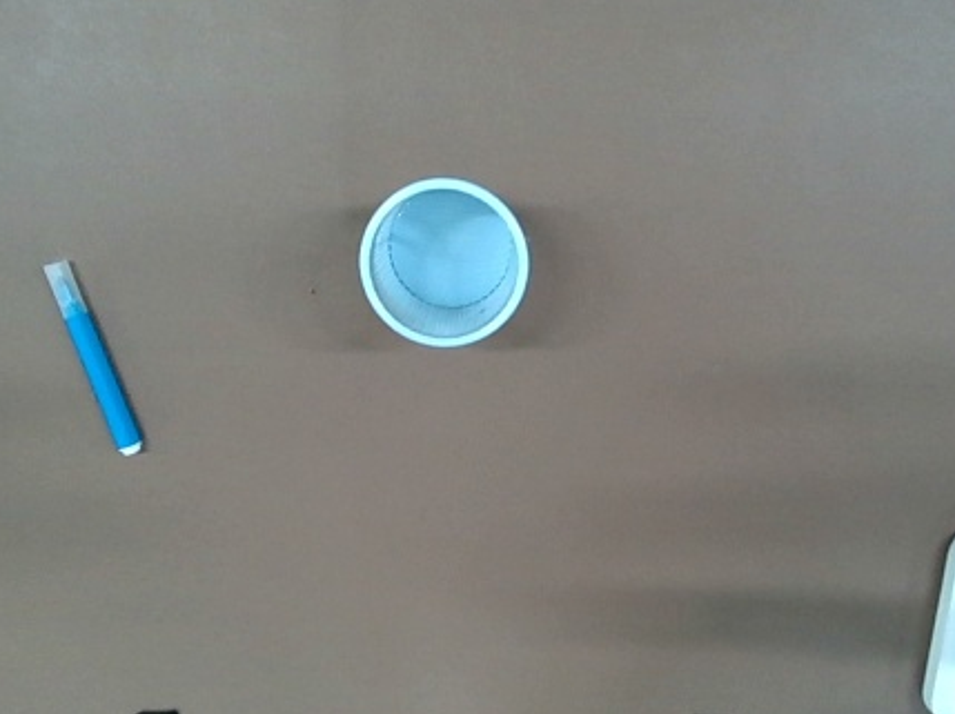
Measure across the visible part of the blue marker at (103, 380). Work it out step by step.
Physical span ≈ 13.2 cm
Edges: (55, 264), (134, 453)
Apparent span = √((134 - 55)² + (453 - 264)²) = 205 px
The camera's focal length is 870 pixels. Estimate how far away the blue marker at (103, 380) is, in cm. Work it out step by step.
Depth = focal length × physical span / apparent span = 870 × 13.2 / 205 = 56.0 cm
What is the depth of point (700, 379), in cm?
58.1
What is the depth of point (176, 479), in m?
0.595
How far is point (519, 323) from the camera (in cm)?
56.8
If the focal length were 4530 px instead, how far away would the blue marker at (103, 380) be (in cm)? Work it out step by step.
Depth = focal length × physical span / apparent span = 4530 × 13.2 / 205 = 291.7 cm
